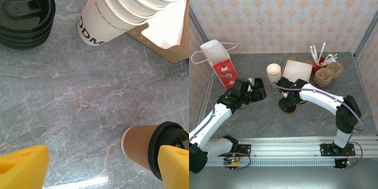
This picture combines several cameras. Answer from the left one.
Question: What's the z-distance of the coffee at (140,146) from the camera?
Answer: 23.3 centimetres

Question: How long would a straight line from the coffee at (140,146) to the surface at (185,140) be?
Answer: 6.5 centimetres

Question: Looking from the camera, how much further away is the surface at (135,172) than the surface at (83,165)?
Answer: 4.6 centimetres

